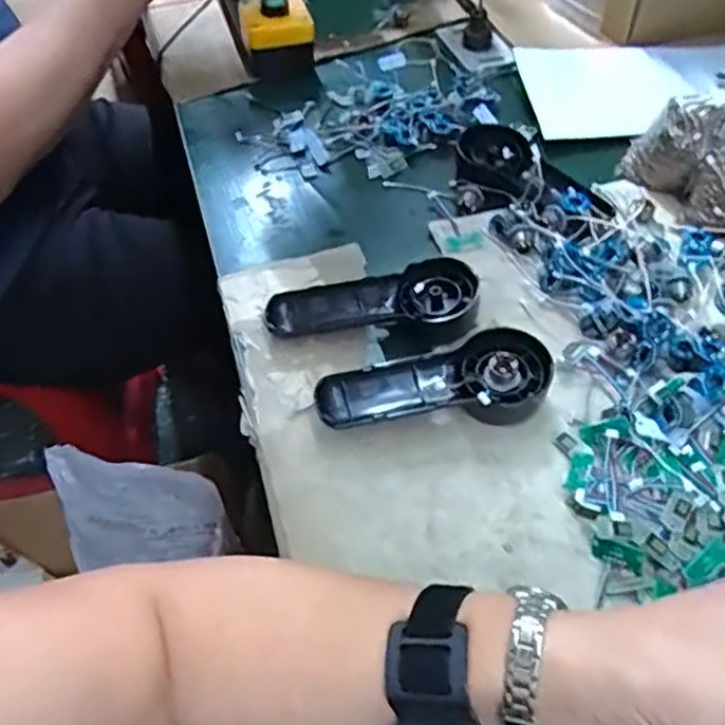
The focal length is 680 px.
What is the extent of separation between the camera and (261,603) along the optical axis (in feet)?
1.065

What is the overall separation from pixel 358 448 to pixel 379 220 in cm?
22.7

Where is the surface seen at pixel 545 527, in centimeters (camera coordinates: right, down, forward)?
(10.9, 9.8, 40.3)

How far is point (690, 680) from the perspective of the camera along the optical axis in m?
0.241

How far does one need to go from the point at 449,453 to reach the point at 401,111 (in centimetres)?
36.7

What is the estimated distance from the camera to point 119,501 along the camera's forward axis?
0.784 m

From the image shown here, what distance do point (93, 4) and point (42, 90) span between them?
84 millimetres

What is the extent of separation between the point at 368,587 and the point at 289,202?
0.387 metres

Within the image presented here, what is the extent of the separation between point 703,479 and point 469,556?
145 millimetres

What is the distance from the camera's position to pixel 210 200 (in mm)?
602

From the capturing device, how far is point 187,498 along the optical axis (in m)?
0.771

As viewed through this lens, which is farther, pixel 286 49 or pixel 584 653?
pixel 286 49

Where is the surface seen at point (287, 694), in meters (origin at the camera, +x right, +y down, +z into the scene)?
(-0.033, 0.147, 0.301)

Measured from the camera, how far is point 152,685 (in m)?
0.307

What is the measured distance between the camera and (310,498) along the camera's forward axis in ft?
1.365

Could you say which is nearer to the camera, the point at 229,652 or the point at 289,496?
the point at 229,652

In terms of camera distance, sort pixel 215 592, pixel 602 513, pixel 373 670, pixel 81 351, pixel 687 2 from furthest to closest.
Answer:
1. pixel 81 351
2. pixel 687 2
3. pixel 602 513
4. pixel 215 592
5. pixel 373 670

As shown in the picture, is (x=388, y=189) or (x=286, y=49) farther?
(x=286, y=49)

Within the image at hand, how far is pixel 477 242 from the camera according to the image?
55.2cm

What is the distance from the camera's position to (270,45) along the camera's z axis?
70.5cm

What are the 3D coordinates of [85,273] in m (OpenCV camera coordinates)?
(-0.326, -0.105, 0.800)

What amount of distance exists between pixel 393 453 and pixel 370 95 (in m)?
0.428

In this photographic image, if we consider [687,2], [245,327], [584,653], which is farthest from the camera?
[687,2]
